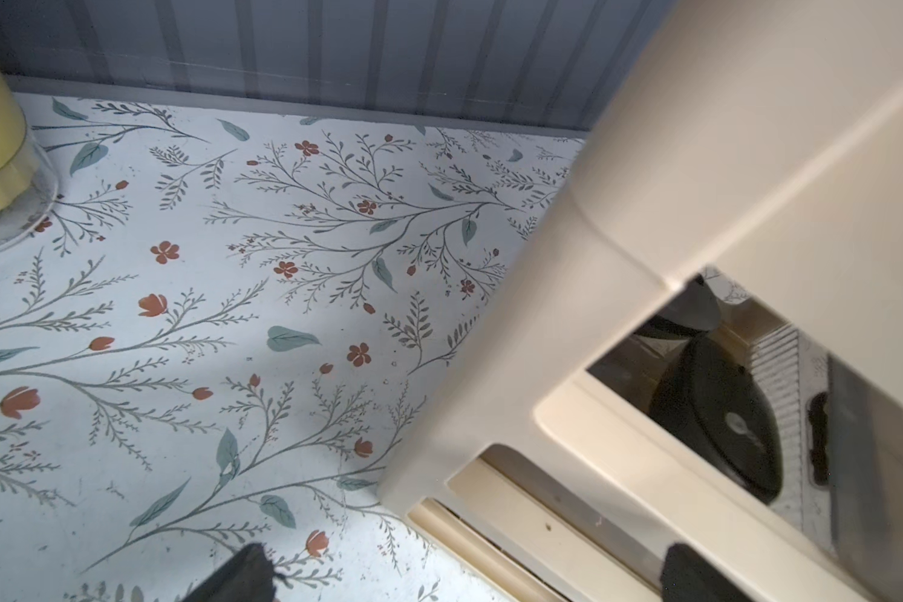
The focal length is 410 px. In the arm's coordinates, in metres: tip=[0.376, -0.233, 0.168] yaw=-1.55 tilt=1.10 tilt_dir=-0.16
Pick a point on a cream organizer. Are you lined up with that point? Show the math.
Cream organizer: at (814, 147)
Spot straight below the gripper: (371, 601)
Error right in the picture ≈ 0.015 m
Error up in the picture ≈ 0.034 m
Picture right, in the arm's axes = (cos(yaw), sin(yaw)) = (cos(-1.55), sin(-1.55)) = (0.021, -1.000)
Picture up, in the arm's axes = (-sin(yaw), cos(yaw)) = (1.000, 0.021)
Move = error right × picture right + error up × picture up = 0.015 × (0.021, -1.000) + 0.034 × (1.000, 0.021) = (0.034, -0.014) m
New position = tip + move = (0.376, -0.233) + (0.034, -0.014) = (0.410, -0.247) m
Length of the move = √(0.034² + (-0.014)²) = 0.037 m
Lined up (within 0.02 m)? 0.037 ≥ 0.02, so no
